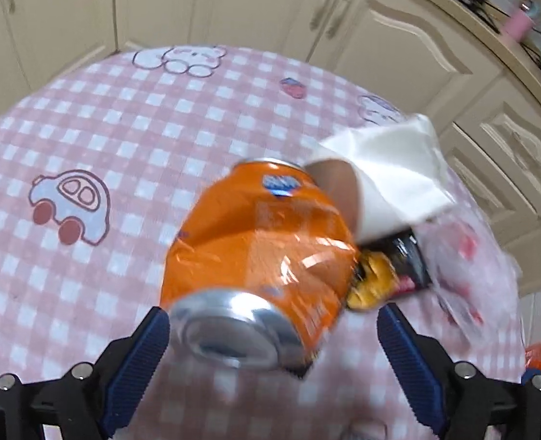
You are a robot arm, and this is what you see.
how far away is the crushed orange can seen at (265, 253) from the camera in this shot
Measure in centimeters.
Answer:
Roughly 13.6 centimeters
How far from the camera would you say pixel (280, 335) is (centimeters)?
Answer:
Roughly 11.3 centimeters
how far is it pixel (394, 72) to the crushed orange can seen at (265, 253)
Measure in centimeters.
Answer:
Roughly 69.4 centimeters
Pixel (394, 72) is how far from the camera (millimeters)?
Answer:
Roughly 628 millimeters
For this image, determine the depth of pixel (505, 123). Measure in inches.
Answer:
Roughly 21.2 inches
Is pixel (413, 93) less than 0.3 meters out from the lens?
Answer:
Nope
